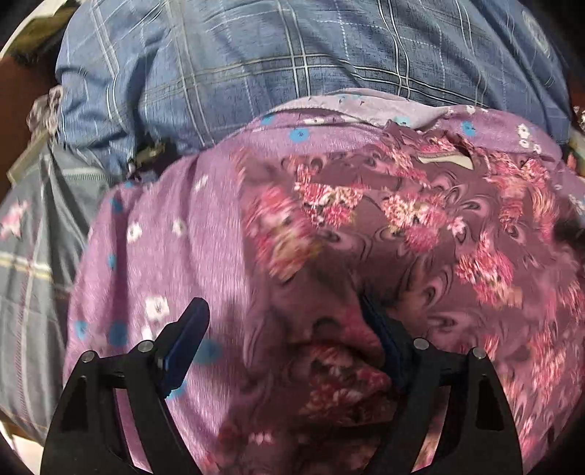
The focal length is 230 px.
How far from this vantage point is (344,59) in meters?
0.202

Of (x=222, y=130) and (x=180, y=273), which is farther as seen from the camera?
(x=222, y=130)

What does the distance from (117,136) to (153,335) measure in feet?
1.002

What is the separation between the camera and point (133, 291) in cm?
16.4

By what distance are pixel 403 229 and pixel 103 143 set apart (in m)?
0.418

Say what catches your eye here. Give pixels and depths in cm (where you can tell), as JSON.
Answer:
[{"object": "pale label", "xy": [444, 159], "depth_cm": 16.4}, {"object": "pink star", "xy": [13, 220]}, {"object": "blue checked blanket", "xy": [293, 55], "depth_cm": 20.4}]

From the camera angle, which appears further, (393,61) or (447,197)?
(393,61)

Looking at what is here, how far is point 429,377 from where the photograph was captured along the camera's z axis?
0.164 feet

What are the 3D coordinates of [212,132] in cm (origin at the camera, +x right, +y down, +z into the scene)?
(-9.6, -14.9, 27.8)

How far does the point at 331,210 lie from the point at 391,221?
4.1cm

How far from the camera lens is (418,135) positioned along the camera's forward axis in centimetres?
17.7

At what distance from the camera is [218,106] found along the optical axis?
0.251 meters

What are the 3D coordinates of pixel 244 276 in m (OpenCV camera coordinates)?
(-0.025, 0.025, 0.151)

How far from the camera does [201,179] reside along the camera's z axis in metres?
0.234

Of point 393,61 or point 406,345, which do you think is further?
point 393,61

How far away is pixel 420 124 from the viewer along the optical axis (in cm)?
20.3

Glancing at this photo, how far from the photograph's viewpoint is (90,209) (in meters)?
0.226

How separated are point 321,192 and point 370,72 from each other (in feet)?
0.654
